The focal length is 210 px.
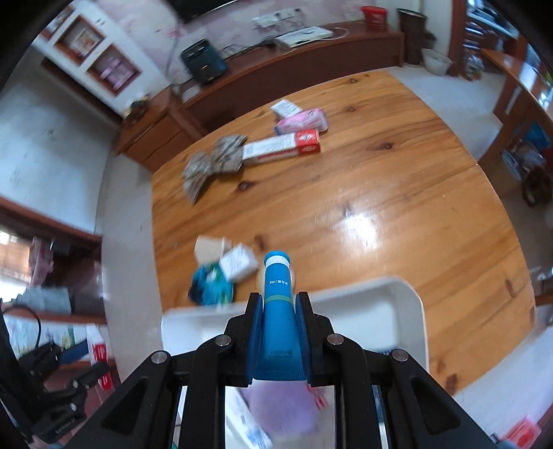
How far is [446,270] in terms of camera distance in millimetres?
224

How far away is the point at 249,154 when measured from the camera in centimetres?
35.6

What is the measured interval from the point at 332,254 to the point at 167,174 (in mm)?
430

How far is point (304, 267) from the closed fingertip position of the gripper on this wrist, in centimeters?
17.2

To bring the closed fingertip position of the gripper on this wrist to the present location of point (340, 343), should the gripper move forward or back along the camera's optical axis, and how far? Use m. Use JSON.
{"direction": "back", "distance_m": 0.056}

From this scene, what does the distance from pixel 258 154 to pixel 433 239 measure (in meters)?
0.315

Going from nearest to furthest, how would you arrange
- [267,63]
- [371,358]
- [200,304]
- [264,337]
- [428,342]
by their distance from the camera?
[371,358]
[264,337]
[428,342]
[200,304]
[267,63]

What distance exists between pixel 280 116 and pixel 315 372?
399mm

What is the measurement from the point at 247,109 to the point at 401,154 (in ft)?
4.302

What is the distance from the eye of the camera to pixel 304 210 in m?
0.318

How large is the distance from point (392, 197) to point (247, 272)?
0.786 feet

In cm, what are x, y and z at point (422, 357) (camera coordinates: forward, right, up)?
(15.7, 15.2, -12.6)

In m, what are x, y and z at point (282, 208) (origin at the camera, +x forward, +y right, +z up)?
(0.332, 0.008, 0.046)

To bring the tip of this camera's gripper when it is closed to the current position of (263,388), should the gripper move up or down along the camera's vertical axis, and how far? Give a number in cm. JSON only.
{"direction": "down", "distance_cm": 15.4}

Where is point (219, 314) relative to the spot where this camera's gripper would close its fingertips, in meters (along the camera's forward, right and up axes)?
(0.097, -0.067, -0.052)

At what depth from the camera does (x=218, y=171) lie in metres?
0.368

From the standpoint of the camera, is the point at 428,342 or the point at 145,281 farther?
the point at 145,281

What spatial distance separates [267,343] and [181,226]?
0.363 meters

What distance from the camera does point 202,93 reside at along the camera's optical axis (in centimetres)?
102.6

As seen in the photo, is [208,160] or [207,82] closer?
[208,160]

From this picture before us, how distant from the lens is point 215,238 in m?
0.359

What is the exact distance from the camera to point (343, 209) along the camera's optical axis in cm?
29.8

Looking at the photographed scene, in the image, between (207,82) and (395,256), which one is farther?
(207,82)

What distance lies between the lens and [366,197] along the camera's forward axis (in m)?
0.290

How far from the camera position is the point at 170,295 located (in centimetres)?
36.4

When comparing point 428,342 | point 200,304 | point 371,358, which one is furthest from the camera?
point 200,304

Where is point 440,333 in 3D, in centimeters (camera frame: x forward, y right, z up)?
(20.4, 22.5, -13.2)
